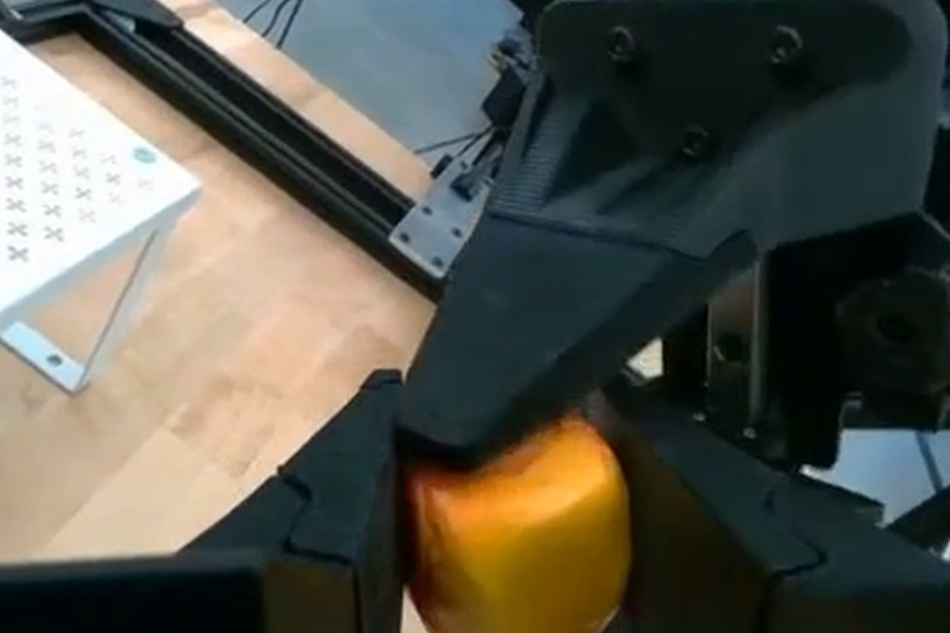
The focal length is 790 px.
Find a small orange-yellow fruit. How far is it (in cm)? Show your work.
Position in the image: (518, 524)
Opposite edges: (412, 589), (629, 522)
Size in pixels = sqrt((629 - 412)**2 + (589 - 522)**2) = 227 px
True size ~ 2.6 cm
Depth = focal length * true size / size in pixels = 790 * 2.6 / 227 = 9.0 cm
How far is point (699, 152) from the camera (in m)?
0.119
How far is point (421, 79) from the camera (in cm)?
303.4
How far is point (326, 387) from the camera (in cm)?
47.2
